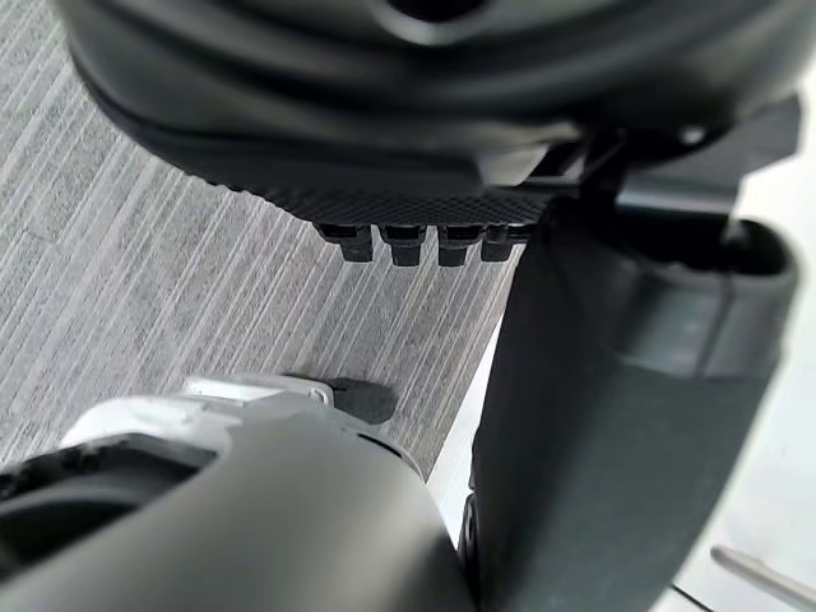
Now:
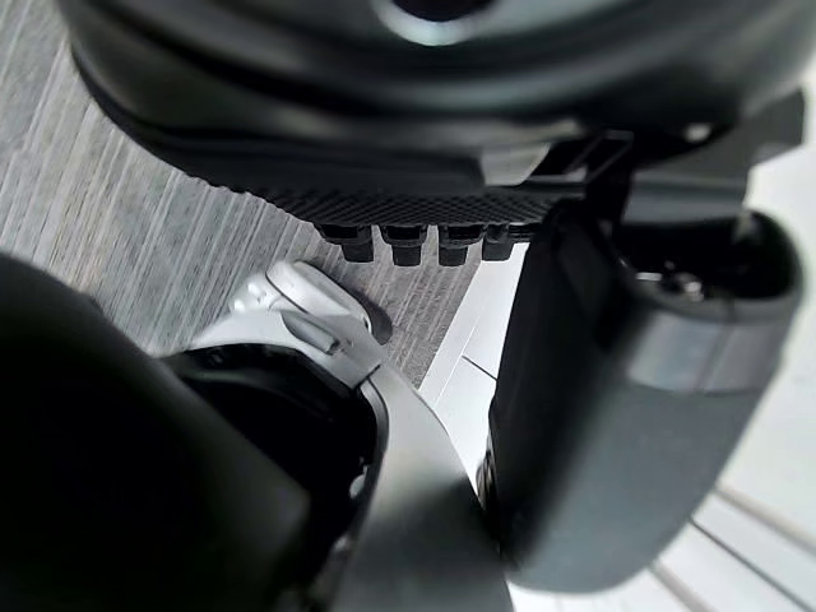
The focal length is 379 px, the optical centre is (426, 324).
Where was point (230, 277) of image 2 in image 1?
[231, 360]
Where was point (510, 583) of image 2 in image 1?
out of view
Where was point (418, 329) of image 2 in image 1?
[424, 415]
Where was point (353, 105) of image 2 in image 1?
on the gripper
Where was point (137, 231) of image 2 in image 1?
[147, 316]
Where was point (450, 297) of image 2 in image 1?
[458, 380]
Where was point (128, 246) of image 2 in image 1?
[137, 330]
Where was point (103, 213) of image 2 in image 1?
[119, 299]
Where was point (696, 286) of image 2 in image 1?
on the gripper
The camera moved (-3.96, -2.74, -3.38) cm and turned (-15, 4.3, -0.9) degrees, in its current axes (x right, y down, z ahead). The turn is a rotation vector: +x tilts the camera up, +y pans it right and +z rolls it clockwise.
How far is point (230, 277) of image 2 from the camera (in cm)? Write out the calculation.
In image 1: (231, 360)
Lens distortion: small
With the camera's turn undone = (231, 360) rotated by (15, -4.3, 0.9) degrees = (191, 256)
Disparity in x = 191 - 230 = -39 px
Pixels from centre = 191 - 426 = -235 px
Depth = (focal length × move right - pixels from centre × move ahead) / disparity = (379 × (-3.96) - (-235) × (-3.38)) / (-39) = (-1500.84 - 794.3) / (-39) = -2295.14 / (-39) = 58.8 cm
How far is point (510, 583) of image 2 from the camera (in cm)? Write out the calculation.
In image 1: out of view, so can't triangulate
Depth by eye ≈ 7.1 cm
